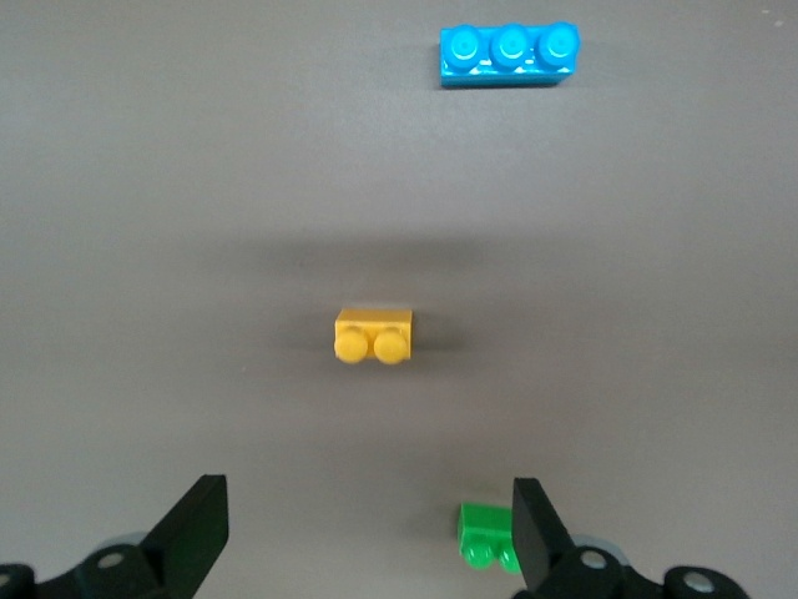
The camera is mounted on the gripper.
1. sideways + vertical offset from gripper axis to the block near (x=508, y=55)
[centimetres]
8.0 cm to the right, 21.4 cm up
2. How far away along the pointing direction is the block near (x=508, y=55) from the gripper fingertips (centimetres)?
17.6 cm
